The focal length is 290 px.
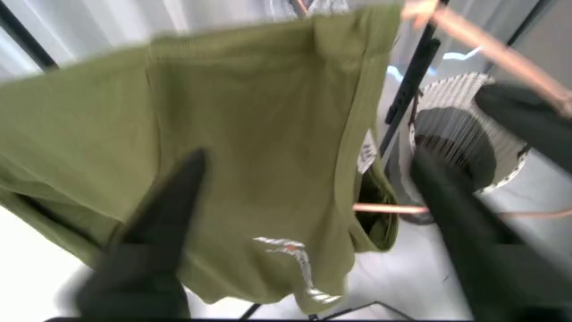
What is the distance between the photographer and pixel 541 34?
1.32 m

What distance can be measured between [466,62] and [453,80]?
915 mm

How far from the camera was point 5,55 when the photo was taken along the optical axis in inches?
40.85

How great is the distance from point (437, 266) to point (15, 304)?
63.91 inches

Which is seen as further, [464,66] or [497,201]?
[464,66]

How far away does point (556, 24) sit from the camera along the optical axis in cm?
126.4

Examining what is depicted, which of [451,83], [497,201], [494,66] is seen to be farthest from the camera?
[494,66]

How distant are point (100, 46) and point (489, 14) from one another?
5.963ft

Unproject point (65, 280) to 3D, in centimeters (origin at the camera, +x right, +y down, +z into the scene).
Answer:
(-86.6, 46.5, 112.4)

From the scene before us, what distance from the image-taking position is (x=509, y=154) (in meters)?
0.88

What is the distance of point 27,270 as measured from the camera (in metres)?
1.15

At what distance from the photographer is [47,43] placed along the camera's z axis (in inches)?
39.07

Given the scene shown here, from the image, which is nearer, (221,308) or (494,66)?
(221,308)

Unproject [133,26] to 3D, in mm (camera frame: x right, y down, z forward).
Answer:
(-558, -499, 1051)

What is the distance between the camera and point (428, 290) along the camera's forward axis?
108.5 cm

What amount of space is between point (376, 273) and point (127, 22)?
1316 mm

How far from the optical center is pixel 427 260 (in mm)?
1139

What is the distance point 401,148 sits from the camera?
0.97 meters

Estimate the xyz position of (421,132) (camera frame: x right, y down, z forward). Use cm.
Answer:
(57.9, -12.6, 123.3)

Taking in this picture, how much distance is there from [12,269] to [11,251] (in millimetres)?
84

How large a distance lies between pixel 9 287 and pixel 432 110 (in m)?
1.79

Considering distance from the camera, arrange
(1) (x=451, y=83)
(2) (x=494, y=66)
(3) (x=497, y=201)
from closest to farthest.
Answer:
(1) (x=451, y=83), (3) (x=497, y=201), (2) (x=494, y=66)
